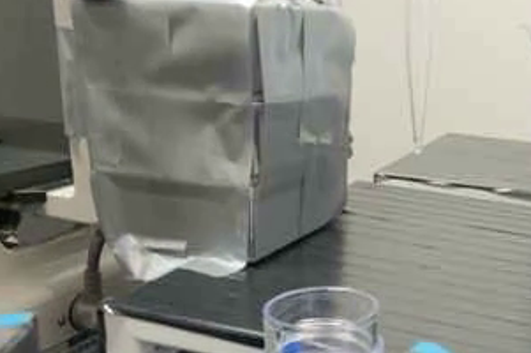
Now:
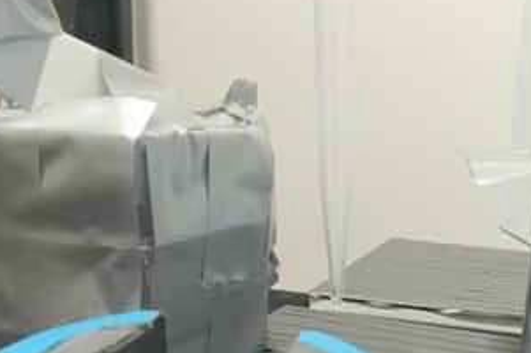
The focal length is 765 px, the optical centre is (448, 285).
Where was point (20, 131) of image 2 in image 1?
[152, 1]
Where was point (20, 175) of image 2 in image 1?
[152, 40]
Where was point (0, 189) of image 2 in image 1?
[136, 53]
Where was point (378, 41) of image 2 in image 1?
out of view
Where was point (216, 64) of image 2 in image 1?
out of view
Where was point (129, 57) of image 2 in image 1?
out of view
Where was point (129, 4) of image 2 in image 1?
out of view
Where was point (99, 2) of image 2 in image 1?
out of view
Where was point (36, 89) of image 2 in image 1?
out of view
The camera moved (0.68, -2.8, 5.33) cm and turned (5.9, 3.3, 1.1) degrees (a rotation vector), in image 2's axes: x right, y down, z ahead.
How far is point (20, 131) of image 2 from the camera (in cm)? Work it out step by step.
In image 1: (152, 1)
Lens distortion: too large to triangulate
Estimated depth ≈ 27.4 cm
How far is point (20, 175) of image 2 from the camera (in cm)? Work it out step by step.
In image 1: (152, 40)
Lens distortion: too large to triangulate
Estimated depth ≈ 27.7 cm
